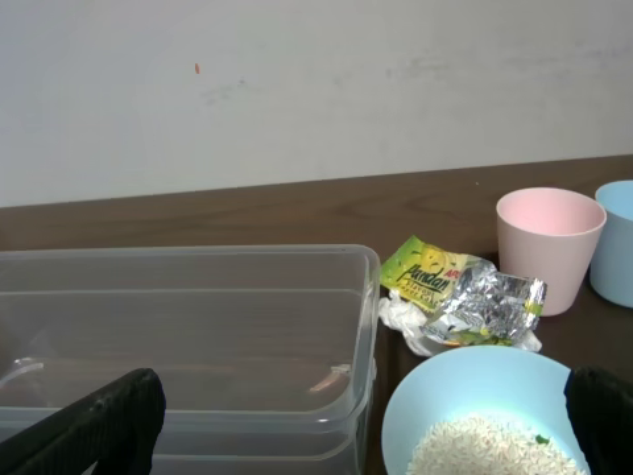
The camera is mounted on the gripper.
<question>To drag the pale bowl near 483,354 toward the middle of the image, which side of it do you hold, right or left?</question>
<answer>left</answer>
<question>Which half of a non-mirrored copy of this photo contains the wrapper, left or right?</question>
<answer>right</answer>
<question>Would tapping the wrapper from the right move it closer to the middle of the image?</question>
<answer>yes</answer>
